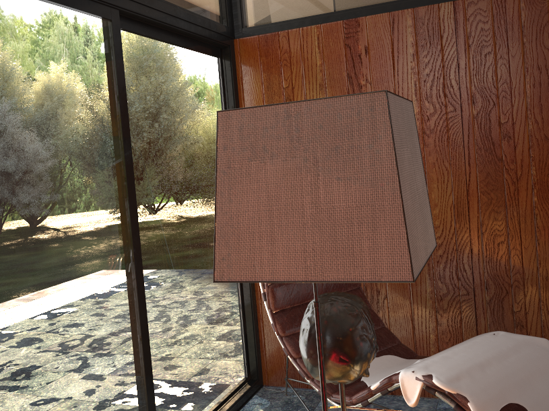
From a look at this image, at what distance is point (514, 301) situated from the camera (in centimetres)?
293

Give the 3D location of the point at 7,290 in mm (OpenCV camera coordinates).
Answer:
(-780, 248, 1723)

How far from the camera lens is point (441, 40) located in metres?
2.92

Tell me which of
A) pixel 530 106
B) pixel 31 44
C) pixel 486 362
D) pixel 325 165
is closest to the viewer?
pixel 325 165

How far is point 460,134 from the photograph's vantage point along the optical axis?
2937mm

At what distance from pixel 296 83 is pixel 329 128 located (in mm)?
2371

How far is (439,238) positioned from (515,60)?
92cm

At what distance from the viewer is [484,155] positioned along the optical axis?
2909mm

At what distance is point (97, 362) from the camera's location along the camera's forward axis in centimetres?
209

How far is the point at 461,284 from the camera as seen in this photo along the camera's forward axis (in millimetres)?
3009

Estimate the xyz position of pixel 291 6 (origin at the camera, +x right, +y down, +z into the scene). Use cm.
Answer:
(9, -108, 320)

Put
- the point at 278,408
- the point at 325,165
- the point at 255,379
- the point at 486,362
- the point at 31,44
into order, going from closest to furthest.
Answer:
the point at 325,165 < the point at 31,44 < the point at 486,362 < the point at 278,408 < the point at 255,379

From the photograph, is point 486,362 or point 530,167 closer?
point 486,362

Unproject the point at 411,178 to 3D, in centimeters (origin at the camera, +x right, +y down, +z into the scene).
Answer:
(22, -4, 97)

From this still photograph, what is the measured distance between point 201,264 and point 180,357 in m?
0.46

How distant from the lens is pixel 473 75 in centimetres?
289

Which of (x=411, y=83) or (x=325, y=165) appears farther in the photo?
(x=411, y=83)

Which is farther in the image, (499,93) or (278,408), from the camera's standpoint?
(278,408)

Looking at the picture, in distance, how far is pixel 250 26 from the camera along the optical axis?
3291 mm

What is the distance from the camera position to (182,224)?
9.17ft

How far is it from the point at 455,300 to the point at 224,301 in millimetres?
1169

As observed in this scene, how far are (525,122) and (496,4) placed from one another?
57 cm

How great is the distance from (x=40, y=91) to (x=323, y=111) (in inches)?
51.5
